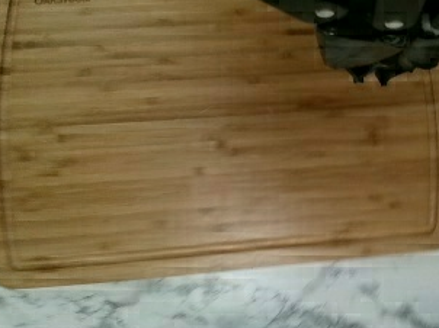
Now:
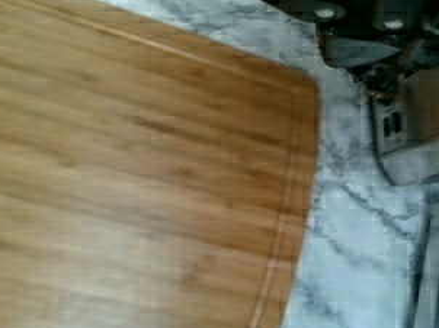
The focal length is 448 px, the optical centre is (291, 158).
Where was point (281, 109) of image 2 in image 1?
out of view
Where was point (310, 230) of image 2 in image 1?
out of view
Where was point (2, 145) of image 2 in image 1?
[204, 83]
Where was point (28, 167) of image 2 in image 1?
[227, 93]
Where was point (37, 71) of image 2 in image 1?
[204, 21]
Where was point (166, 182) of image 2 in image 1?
[326, 73]
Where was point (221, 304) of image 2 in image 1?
[402, 150]
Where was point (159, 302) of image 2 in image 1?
[356, 161]
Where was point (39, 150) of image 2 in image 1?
[230, 78]
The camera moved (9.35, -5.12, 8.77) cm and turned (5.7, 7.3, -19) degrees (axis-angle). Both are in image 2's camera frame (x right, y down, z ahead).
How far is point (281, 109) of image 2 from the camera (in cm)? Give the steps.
Match in image 1: out of view, so can't triangulate
Estimated depth ≈ 38.3 cm
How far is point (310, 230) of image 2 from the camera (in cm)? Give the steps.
Match in image 1: out of view, so can't triangulate
Estimated depth ≈ 38.9 cm
